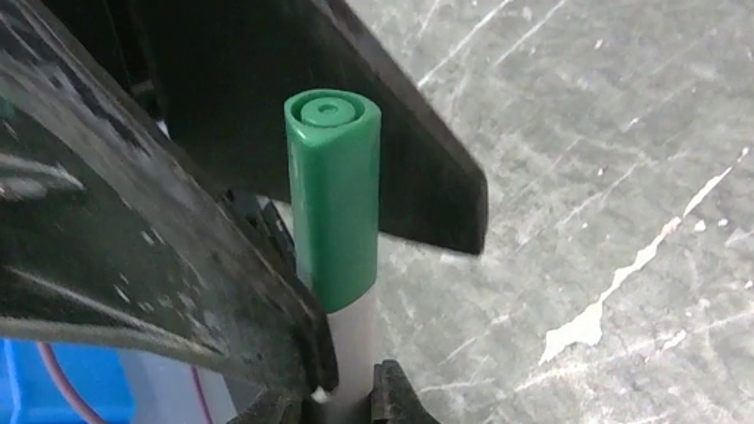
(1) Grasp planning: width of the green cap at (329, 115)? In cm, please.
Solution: 1.1 cm
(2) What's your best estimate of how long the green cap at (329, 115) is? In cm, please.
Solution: 3.1 cm
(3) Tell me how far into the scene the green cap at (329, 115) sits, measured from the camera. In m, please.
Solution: 0.079 m
